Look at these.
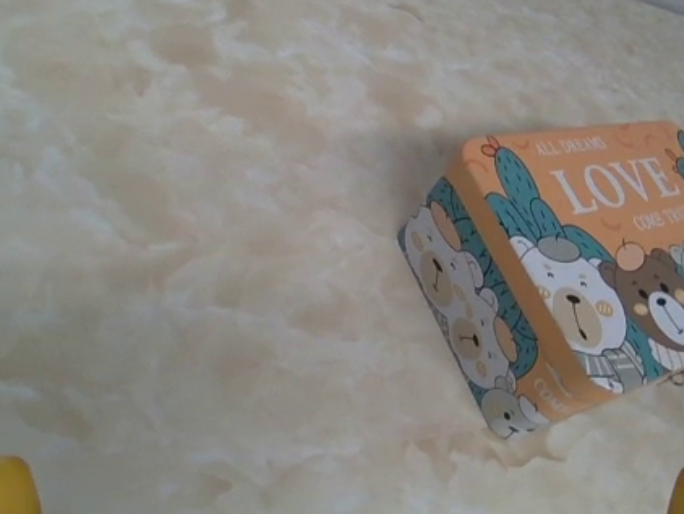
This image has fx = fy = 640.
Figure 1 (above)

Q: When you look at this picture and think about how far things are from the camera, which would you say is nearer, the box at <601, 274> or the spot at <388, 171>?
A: The box at <601, 274>
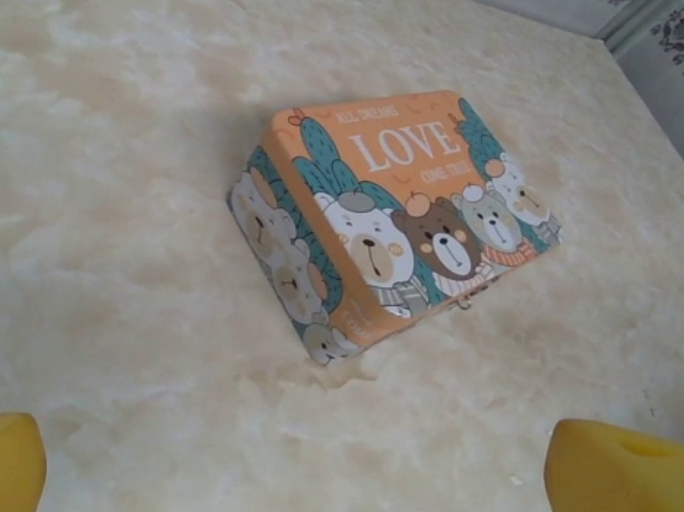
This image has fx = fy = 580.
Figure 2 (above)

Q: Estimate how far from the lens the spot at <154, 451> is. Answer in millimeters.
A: ~255 millimeters
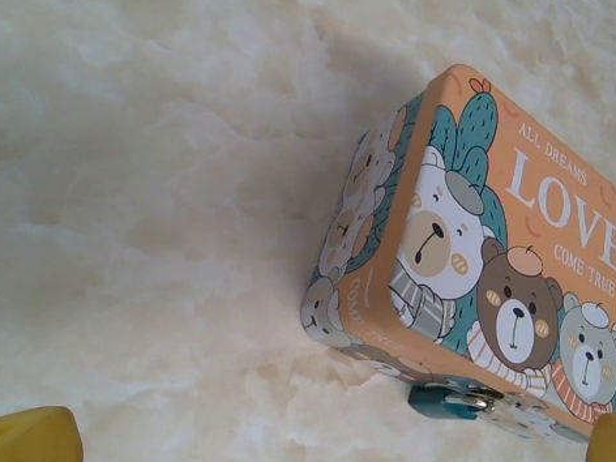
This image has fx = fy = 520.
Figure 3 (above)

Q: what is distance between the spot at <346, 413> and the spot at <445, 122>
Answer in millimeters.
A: ~140 millimeters
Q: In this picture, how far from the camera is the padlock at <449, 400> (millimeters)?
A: ~235 millimeters
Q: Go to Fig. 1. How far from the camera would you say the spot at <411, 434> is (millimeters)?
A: ~286 millimeters
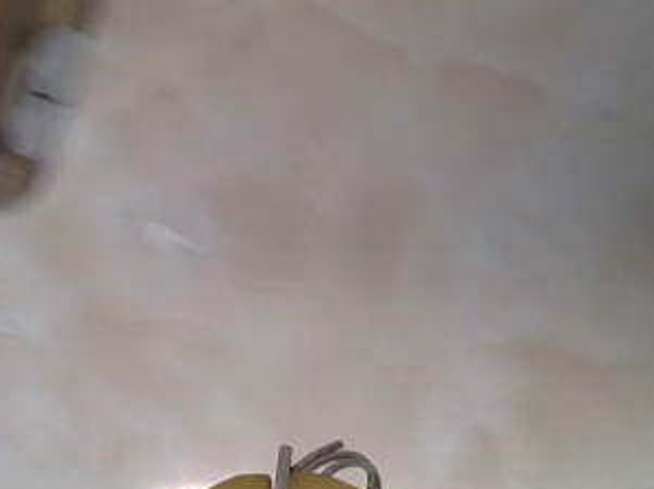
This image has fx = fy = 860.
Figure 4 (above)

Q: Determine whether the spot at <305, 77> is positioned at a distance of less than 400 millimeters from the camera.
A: Yes
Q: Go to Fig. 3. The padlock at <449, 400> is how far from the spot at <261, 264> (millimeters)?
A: ~109 millimeters
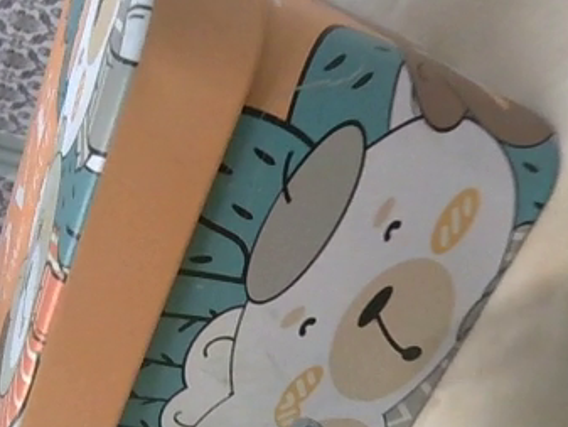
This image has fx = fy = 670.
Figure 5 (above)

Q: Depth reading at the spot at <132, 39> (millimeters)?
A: ~81 millimeters
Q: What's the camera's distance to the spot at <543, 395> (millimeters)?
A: ~101 millimeters
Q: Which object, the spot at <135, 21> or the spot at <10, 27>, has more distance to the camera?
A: The spot at <10, 27>
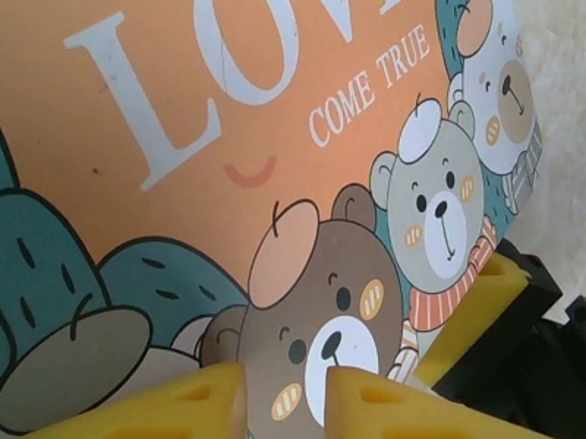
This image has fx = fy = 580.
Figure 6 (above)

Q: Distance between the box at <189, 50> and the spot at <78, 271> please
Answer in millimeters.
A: ~37 millimeters
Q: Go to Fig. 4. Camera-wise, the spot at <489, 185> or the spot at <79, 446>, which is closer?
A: The spot at <489, 185>
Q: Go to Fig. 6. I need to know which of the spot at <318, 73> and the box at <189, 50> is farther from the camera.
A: The spot at <318, 73>
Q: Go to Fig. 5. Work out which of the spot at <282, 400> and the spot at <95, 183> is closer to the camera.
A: The spot at <95, 183>
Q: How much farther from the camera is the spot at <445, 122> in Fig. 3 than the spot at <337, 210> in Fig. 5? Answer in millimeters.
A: 114 millimeters
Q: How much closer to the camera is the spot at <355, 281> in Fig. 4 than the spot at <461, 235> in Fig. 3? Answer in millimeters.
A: 42 millimeters
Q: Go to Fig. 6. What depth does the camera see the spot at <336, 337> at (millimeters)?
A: ~121 millimeters
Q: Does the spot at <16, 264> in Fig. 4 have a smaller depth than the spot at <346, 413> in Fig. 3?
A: Yes
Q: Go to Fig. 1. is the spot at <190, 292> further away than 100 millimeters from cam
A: Yes
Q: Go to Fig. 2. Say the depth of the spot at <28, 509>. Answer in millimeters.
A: ~88 millimeters
